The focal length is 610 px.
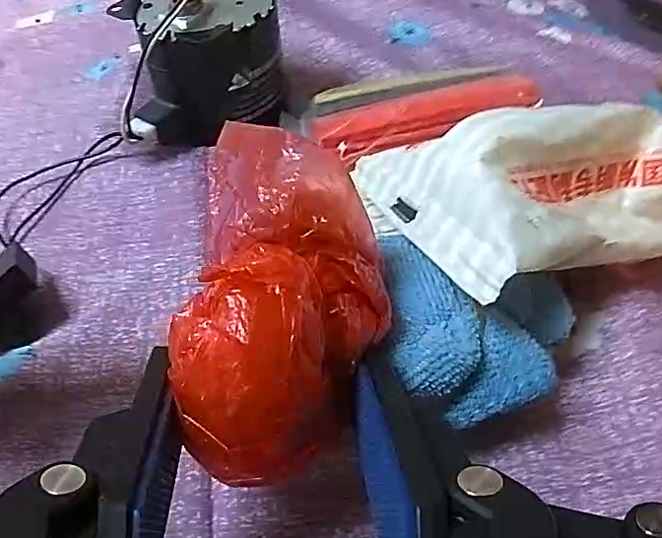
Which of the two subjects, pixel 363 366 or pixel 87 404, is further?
pixel 87 404

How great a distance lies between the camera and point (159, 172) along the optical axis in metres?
0.227

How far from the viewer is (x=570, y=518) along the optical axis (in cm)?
7.7

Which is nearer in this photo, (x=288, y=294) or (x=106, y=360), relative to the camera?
(x=288, y=294)

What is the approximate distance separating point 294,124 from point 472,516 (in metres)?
0.193

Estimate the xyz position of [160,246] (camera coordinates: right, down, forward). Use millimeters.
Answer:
(-58, -7, 200)

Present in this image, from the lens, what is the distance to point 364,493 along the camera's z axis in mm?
142

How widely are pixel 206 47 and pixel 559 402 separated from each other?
169 mm

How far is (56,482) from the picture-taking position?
0.075m

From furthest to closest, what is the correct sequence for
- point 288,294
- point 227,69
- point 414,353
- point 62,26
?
point 62,26 → point 227,69 → point 414,353 → point 288,294

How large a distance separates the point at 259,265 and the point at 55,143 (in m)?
0.183

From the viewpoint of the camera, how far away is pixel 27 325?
0.178 meters

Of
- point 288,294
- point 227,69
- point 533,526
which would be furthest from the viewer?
point 227,69

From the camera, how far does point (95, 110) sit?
0.258 metres

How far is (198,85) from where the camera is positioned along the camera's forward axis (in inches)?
8.60

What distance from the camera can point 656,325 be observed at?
0.168 meters

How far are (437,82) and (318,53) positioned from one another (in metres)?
0.082

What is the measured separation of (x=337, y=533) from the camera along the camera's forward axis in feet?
0.446

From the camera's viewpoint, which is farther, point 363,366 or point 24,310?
point 24,310

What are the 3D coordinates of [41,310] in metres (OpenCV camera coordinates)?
(-0.094, 0.015, 0.182)

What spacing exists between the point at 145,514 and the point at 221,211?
0.061 metres

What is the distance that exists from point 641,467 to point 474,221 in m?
0.083

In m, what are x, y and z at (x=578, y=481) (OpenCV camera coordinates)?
(0.064, 0.055, 0.140)
